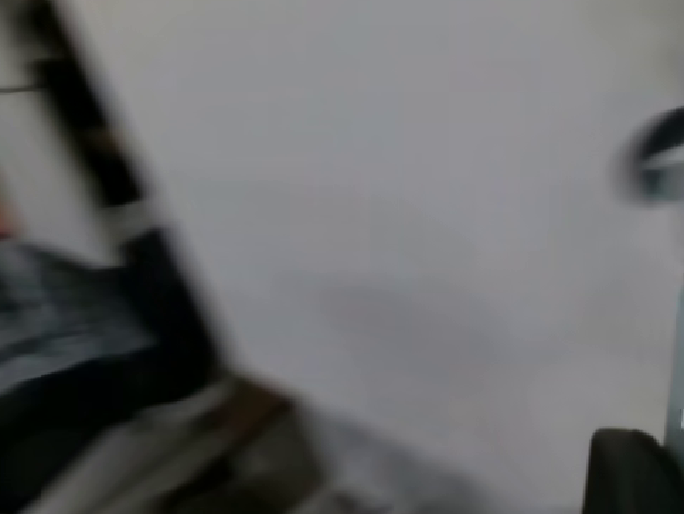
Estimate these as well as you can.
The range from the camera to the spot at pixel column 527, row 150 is 436 mm.
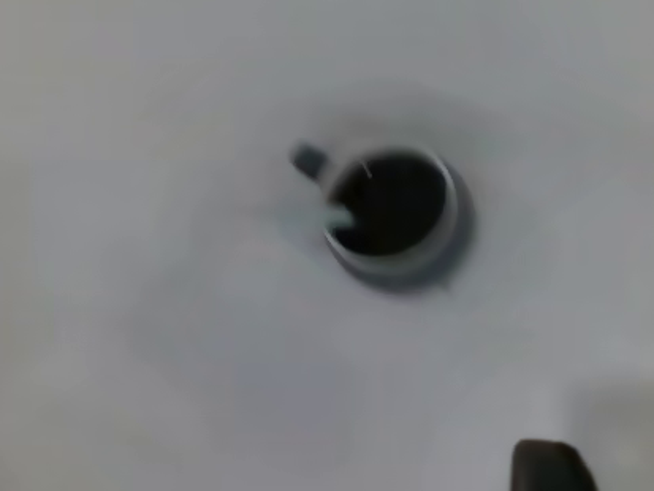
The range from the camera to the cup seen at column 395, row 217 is 570 mm.
